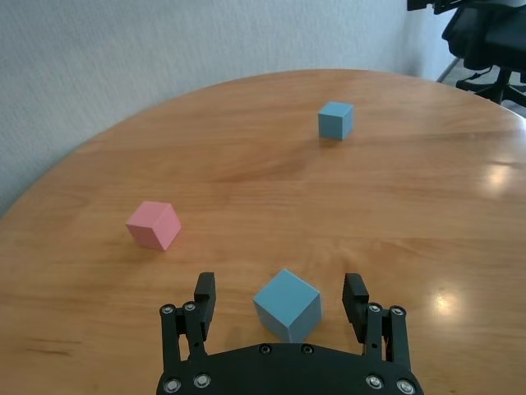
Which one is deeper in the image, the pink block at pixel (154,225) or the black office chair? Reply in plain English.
Comparing the pink block at pixel (154,225) and the black office chair, the more distant object is the black office chair.
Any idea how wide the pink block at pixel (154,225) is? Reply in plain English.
Measured across, the pink block at pixel (154,225) comes to 1.6 inches.
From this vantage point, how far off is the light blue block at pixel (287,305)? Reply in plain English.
The light blue block at pixel (287,305) has a depth from the camera of 7.5 inches.
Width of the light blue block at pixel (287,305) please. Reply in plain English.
The estimated width of the light blue block at pixel (287,305) is 1.7 inches.
